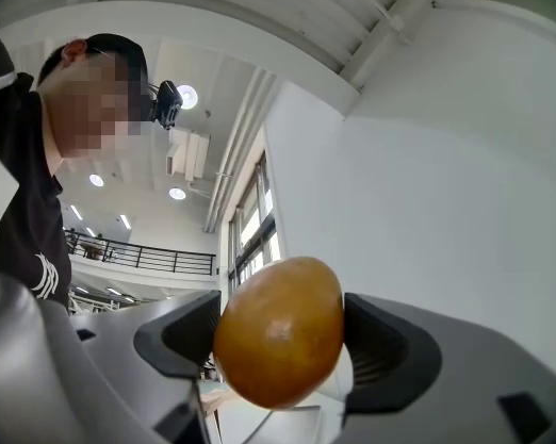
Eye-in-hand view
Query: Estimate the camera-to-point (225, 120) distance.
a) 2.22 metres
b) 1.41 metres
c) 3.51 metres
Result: c)
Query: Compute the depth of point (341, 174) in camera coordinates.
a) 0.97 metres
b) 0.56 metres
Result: a)
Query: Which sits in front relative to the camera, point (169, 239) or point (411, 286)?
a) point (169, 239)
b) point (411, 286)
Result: b)
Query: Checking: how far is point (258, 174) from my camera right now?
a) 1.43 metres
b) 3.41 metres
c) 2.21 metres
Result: b)
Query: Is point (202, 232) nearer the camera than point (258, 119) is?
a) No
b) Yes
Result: a)
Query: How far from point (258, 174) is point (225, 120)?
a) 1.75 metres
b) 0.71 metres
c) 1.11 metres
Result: a)
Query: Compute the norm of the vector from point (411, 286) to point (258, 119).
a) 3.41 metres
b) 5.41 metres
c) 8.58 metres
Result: a)
